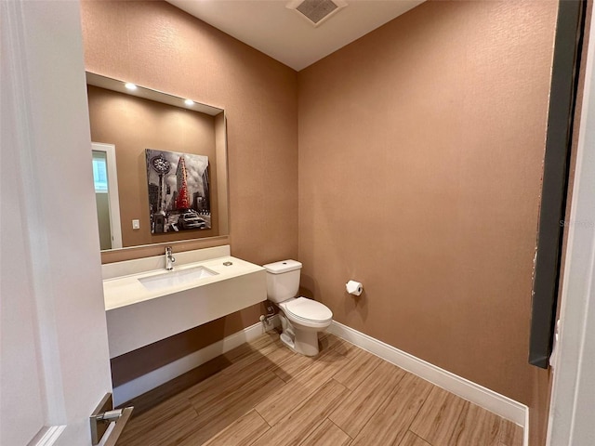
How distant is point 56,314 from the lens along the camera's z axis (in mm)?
398

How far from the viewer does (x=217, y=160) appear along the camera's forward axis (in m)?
2.00

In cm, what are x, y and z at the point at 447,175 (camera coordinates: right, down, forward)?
(104, -33, 164)

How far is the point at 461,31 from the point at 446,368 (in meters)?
2.29

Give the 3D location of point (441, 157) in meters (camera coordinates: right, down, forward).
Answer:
(1.00, -0.46, 1.66)

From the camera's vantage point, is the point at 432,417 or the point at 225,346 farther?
the point at 225,346

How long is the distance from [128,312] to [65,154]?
101cm

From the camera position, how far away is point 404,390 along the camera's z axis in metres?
1.71

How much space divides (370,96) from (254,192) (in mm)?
1302

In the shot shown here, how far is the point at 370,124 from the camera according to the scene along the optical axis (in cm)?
200

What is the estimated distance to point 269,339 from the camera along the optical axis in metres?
2.31

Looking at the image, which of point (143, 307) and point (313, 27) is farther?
point (313, 27)

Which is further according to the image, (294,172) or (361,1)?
(294,172)

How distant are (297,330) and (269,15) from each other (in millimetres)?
2540

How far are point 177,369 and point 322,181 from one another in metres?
2.02

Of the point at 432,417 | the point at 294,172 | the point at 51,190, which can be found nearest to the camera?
the point at 51,190

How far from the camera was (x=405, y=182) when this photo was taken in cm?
183

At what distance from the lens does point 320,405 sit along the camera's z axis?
5.19 feet

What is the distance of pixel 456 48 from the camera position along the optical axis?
155 centimetres

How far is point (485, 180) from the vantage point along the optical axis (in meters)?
1.50

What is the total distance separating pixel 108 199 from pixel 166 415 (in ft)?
4.72

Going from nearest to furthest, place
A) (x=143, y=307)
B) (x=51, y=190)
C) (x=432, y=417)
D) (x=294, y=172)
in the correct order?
(x=51, y=190) < (x=143, y=307) < (x=432, y=417) < (x=294, y=172)

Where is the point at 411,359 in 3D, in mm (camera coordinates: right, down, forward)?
(903, 1080, 1886)
